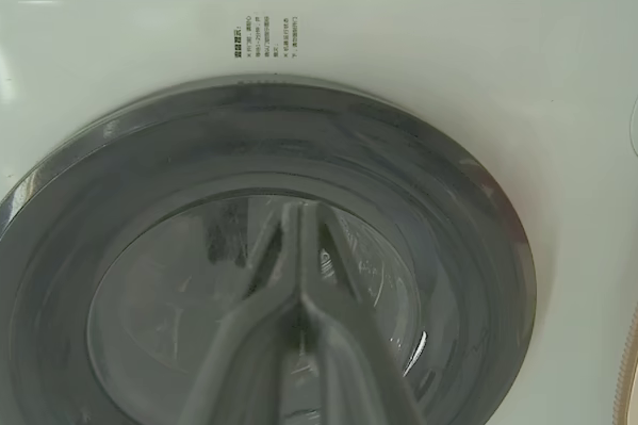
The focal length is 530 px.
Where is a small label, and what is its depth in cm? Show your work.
Pixel: (265, 34)
Edges: (231, 36), (299, 36)
Span in pixels = 299 - 231 = 68 px
Real span ≈ 5.0 cm
Depth = focal length * real span / span in pixels = 530 * 5.0 / 68 = 39.0 cm
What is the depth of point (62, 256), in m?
0.41
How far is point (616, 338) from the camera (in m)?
0.54
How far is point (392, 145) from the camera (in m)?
0.40
